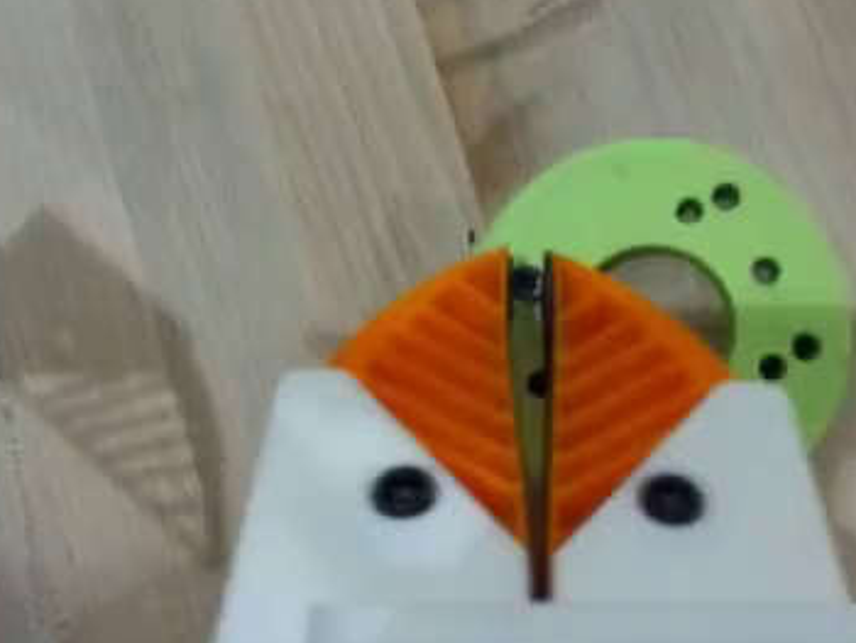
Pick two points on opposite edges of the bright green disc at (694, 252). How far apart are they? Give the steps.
Actual size ≈ 7.8 cm
Opposite edges: (552, 166), (850, 346)
Size in the image = √((850 - 552)² + (346 - 166)²) = 348 px
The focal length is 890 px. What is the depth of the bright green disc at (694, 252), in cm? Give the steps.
Distance = focal length · actual size / size in the image = 890 · 7.8 / 348 = 19.9 cm
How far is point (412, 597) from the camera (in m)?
0.119
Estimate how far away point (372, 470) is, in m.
0.140
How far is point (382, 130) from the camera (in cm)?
23.5
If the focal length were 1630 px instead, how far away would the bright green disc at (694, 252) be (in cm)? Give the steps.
Distance = focal length · actual size / size in the image = 1630 · 7.8 / 348 = 36.5 cm
